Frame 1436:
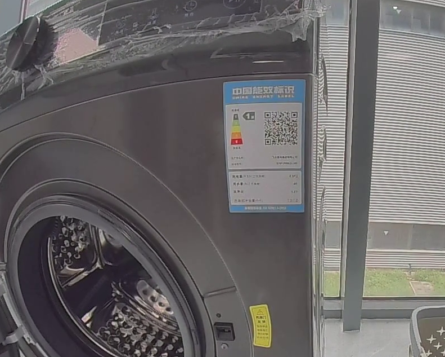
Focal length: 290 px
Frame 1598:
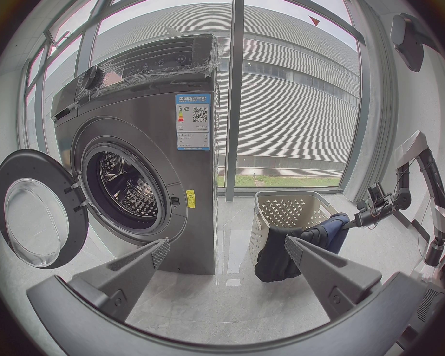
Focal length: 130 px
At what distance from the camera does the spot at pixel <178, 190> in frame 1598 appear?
About 29.4 cm.
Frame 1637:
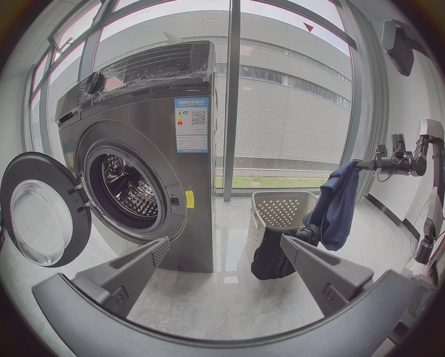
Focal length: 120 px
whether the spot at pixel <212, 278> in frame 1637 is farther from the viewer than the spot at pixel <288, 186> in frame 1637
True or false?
False.
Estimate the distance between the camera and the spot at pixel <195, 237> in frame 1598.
About 36.6 cm.
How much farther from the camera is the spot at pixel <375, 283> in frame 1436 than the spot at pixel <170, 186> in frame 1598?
65.2 cm.
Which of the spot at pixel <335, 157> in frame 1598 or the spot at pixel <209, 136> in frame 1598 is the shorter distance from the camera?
The spot at pixel <209, 136> in frame 1598.
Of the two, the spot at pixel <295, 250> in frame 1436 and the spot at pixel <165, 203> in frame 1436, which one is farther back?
The spot at pixel <165, 203> in frame 1436.
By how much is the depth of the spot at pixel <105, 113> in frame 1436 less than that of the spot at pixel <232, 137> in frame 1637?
54.2 cm.
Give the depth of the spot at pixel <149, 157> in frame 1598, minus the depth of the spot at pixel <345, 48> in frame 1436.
-57.7 cm.
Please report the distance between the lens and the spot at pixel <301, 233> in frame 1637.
About 36.8 cm.
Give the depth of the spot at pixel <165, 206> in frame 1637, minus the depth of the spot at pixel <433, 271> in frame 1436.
-55.1 cm.
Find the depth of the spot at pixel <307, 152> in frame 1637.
About 104.8 cm.
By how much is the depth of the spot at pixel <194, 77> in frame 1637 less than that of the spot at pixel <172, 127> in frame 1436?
9.8 cm.
